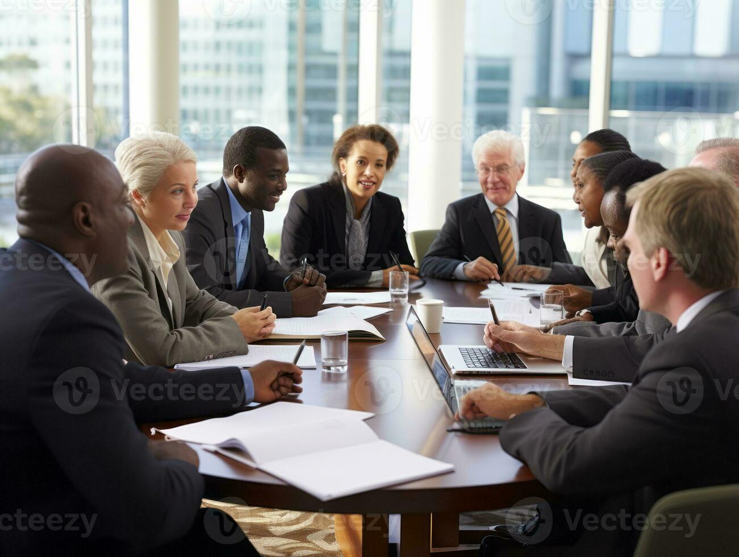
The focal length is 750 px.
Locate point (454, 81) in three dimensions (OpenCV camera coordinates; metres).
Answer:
(0.66, -1.54, 5.86)

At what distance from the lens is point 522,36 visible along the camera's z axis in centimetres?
633

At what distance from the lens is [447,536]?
8.65ft

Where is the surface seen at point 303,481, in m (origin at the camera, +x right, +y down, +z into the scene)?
(-0.12, 0.38, 1.39)

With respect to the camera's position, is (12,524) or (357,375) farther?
(357,375)

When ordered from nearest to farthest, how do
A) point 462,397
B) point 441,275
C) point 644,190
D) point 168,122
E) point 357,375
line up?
point 644,190
point 462,397
point 357,375
point 441,275
point 168,122

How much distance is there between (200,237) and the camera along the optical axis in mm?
3158

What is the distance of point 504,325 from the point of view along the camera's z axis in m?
2.46

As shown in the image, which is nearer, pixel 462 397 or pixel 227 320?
pixel 462 397

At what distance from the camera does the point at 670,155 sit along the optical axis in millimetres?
6191

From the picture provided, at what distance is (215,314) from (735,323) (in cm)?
180

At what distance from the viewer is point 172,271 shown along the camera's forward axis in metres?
2.56

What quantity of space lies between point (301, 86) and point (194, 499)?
5343 mm

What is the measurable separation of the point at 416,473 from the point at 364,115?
16.6 ft

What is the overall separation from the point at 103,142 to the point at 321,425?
385cm

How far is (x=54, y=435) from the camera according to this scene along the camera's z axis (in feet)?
4.04

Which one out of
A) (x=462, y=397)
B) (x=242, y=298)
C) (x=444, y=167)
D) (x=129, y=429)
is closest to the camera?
(x=129, y=429)

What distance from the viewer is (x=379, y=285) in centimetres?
387

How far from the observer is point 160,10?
4.84 metres

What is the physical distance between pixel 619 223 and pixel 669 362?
1.14 meters

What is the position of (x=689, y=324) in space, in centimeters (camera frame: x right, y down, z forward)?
(61, 9, 144)

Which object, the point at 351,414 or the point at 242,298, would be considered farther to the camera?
the point at 242,298

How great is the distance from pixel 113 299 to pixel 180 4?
3.83 meters
